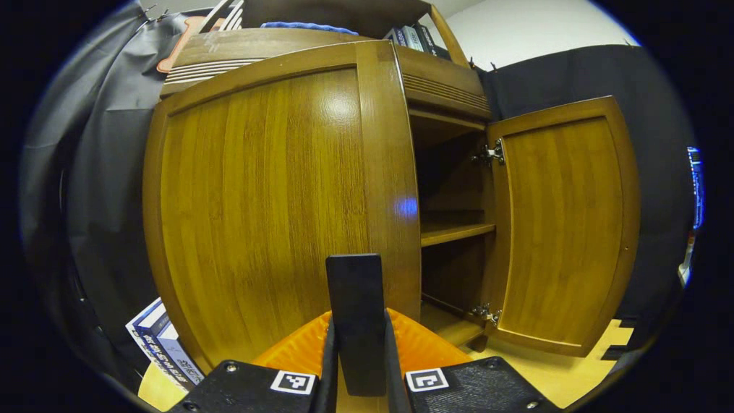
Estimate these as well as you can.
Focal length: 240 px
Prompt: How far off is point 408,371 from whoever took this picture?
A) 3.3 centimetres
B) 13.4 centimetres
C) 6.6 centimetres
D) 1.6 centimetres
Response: C

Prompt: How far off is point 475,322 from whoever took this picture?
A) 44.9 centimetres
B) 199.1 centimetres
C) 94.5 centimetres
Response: A

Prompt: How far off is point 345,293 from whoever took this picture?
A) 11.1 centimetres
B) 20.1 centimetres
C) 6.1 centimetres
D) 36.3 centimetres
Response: A

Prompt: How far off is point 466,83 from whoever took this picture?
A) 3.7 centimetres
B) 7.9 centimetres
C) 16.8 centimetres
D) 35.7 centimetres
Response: D

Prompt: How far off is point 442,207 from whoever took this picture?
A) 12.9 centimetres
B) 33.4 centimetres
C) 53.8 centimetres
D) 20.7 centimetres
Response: C

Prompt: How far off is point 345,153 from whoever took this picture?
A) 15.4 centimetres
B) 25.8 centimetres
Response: A

